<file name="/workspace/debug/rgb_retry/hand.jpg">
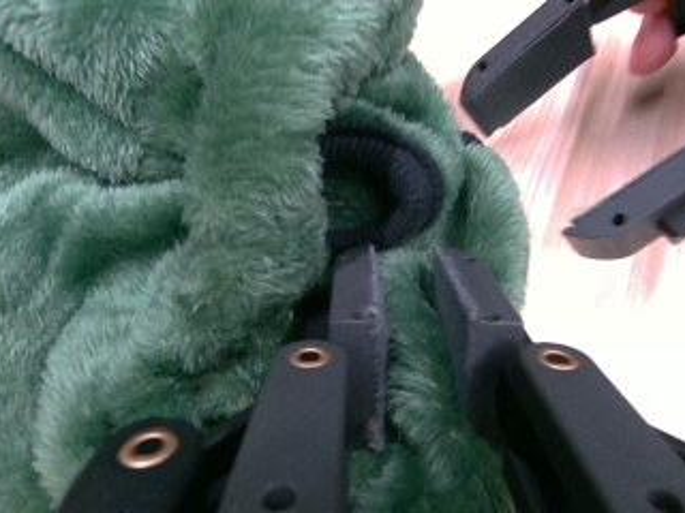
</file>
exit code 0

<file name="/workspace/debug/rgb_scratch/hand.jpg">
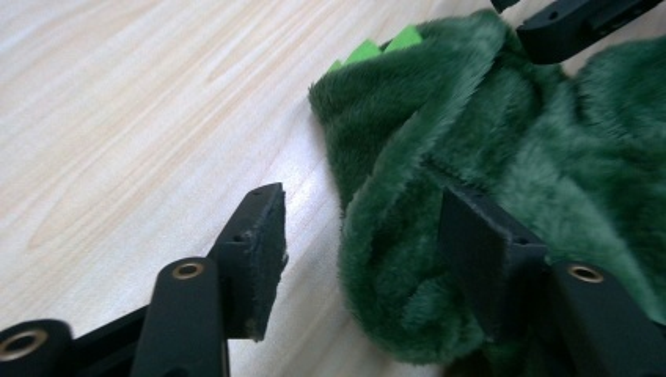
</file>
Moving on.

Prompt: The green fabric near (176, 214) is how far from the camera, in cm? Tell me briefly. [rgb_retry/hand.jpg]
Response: 8.2 cm.

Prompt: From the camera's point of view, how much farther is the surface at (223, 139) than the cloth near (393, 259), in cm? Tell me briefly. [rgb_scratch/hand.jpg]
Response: It's 3.4 cm deeper.

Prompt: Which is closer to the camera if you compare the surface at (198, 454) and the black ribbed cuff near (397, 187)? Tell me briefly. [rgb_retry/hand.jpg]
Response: Closer: the surface at (198, 454)

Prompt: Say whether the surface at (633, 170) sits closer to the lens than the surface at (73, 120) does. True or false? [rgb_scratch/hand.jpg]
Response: True

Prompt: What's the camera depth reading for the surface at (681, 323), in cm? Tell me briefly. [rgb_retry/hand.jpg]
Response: 13.1 cm.

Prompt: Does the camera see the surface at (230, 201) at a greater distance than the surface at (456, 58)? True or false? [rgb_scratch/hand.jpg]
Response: True

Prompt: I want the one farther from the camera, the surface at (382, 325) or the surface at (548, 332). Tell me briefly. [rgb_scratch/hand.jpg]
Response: The surface at (382, 325).

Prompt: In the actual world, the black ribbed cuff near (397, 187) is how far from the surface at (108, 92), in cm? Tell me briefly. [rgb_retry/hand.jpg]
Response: Approximately 6.0 cm.

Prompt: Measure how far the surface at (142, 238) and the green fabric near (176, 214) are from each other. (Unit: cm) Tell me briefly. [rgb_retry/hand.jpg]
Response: My estimate is 0.7 cm.

